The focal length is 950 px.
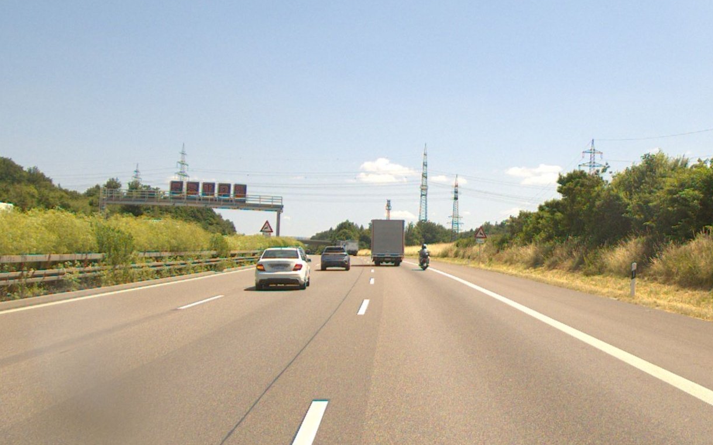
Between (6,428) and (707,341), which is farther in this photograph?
(707,341)

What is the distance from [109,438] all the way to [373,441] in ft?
6.90

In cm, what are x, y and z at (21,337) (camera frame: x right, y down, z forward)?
(-571, 188, 1674)

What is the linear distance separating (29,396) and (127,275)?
2608cm

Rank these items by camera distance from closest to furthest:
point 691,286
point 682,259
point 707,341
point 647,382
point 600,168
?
1. point 647,382
2. point 707,341
3. point 691,286
4. point 682,259
5. point 600,168

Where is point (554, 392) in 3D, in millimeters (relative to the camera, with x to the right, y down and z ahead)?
(2115, 1734, 9966)

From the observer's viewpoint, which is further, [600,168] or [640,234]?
[600,168]

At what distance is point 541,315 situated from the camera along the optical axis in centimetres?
2118

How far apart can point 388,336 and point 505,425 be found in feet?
26.9

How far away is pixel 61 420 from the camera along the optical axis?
857 centimetres

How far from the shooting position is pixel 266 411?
894 centimetres

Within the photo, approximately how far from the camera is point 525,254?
66729 mm

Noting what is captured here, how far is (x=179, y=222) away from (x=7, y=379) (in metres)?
36.6

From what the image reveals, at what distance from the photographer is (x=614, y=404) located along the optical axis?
9060mm

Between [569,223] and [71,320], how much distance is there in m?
47.0

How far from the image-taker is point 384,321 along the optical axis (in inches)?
755

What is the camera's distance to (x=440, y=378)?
11.1m

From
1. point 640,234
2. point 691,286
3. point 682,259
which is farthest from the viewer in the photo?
point 640,234

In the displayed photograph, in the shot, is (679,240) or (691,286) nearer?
(691,286)

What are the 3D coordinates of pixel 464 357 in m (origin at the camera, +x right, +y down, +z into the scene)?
(1.50, 1.79, 13.03)

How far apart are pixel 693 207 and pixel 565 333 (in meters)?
22.1

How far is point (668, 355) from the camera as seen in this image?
13238 mm

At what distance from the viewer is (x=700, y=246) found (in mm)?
33852
